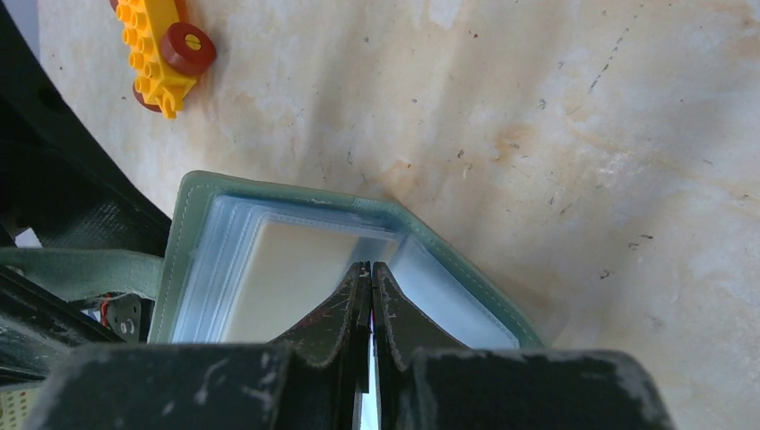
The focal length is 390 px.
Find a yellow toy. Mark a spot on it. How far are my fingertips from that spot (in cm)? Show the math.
Where the fingertips would meet: pixel (369, 271), depth ~ 14.9 cm
Yellow toy: pixel (172, 51), depth ~ 21.1 cm
Forward = object depth - fingertip depth = 21.1 - 14.9 = 6.2 cm
Right of the fingertips ~ -11.0 cm
Down from the fingertips ~ -11.2 cm
Distance = sqrt(forward**2 + right**2 + down**2) = sqrt(6.2**2 + (-11.0)**2 + (-11.2)**2) = 16.9 cm
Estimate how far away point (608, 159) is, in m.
0.111
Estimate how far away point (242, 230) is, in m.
0.130
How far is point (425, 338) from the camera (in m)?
0.079
